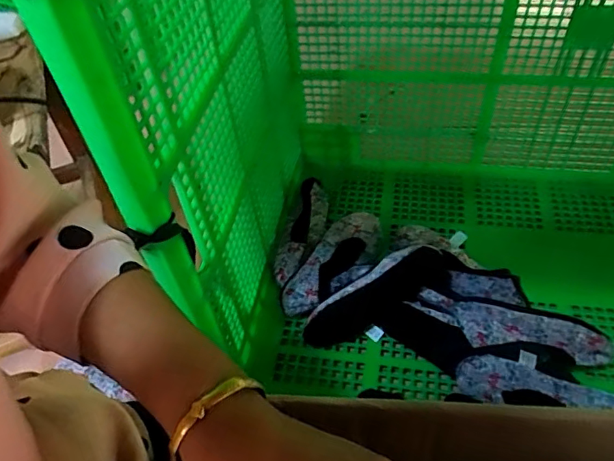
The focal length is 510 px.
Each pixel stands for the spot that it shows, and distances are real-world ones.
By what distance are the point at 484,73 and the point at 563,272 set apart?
0.368 metres

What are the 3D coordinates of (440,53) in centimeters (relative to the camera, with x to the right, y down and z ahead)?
(22.0, -29.2, 83.2)

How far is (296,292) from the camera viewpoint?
2.623ft

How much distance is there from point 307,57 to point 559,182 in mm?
563

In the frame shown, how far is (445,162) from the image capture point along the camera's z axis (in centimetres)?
100.0

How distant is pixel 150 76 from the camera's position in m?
0.445

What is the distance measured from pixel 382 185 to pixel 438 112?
17.6cm

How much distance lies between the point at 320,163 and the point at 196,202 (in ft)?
1.673

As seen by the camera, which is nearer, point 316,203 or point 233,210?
point 233,210

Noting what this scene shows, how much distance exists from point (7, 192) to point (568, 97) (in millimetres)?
859

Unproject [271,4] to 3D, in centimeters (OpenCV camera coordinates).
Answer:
(-5.5, -35.5, 79.9)

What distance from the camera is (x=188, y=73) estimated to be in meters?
0.511

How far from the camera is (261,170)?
81.6cm

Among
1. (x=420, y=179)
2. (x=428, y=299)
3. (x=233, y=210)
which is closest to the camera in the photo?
(x=233, y=210)

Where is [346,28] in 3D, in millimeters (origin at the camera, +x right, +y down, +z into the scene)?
(64, -329, 825)

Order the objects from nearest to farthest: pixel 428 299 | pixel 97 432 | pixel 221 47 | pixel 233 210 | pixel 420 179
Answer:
pixel 97 432
pixel 221 47
pixel 233 210
pixel 428 299
pixel 420 179

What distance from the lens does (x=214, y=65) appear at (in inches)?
22.79

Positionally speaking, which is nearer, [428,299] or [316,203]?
[428,299]

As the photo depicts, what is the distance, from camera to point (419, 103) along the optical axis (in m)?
0.911

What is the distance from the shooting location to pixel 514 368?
65.7 centimetres

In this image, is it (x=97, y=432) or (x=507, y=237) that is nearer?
(x=97, y=432)

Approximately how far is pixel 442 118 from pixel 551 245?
0.301 metres

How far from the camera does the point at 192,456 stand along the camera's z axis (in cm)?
21.7
